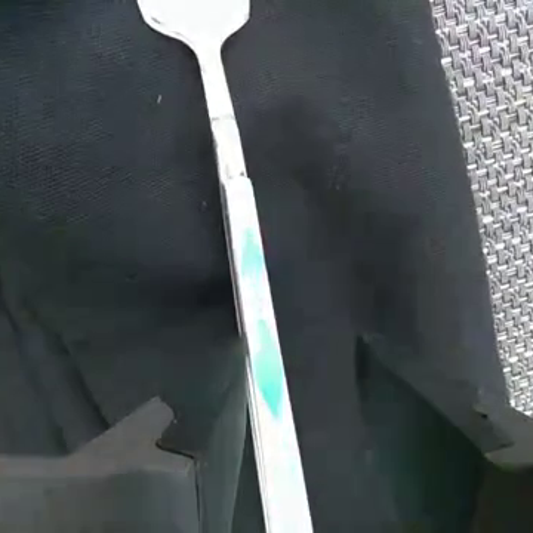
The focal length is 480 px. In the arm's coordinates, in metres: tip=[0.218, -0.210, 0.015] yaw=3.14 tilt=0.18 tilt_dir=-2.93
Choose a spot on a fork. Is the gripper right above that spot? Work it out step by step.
Fork: at (245, 253)
Spot straight below the gripper: (286, 322)
Gap right in the image ≈ -0.011 m
Gap up in the image ≈ 0.020 m
Image right, in the arm's axes = (cos(yaw), sin(yaw)) = (cos(3.14), sin(3.14)) = (-1.000, 0.002)
Image up, in the arm's axes = (-sin(yaw), cos(yaw)) = (-0.002, -1.000)
Move = gap right · image right + gap up · image up = -0.011 · (-1.000, 0.002) + 0.020 · (-0.002, -1.000) = (0.011, -0.020) m
New position = tip + move = (0.218, -0.210) + (0.011, -0.020) = (0.229, -0.230) m
Distance to move = √(0.011² + (-0.020)²) = 0.023 m
Lined up (within 0.02 m)? 0.023 ≥ 0.02, so no
